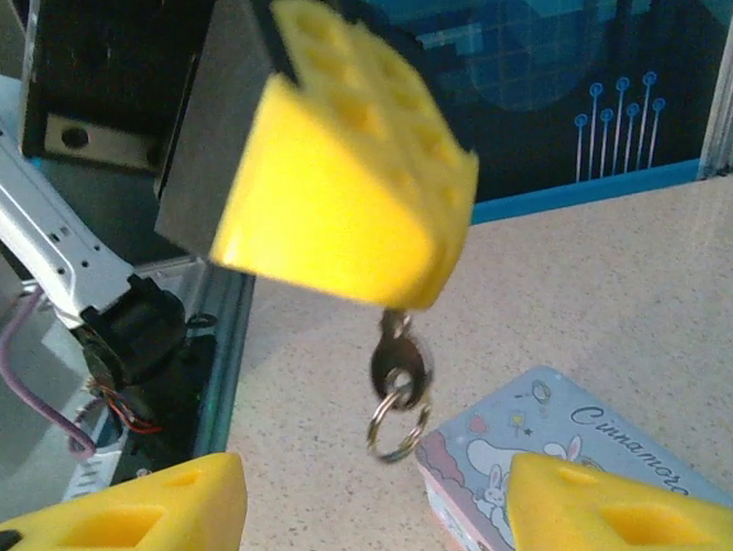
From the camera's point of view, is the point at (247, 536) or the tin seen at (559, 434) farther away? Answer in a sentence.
Of the tin seen at (559, 434) and the point at (247, 536), the one with the larger depth is the point at (247, 536).
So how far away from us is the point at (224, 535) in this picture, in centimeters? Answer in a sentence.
From where the picture was taken, the point at (224, 535) is about 8 cm away.
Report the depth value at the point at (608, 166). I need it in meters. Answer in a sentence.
The camera is separated from the point at (608, 166) by 0.77 m.
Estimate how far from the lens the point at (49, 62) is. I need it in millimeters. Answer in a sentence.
The point at (49, 62) appears at a camera distance of 108 mm.
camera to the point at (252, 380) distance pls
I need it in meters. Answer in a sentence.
The point at (252, 380) lies at roughly 0.54 m from the camera.
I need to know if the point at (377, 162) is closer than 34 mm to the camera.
no
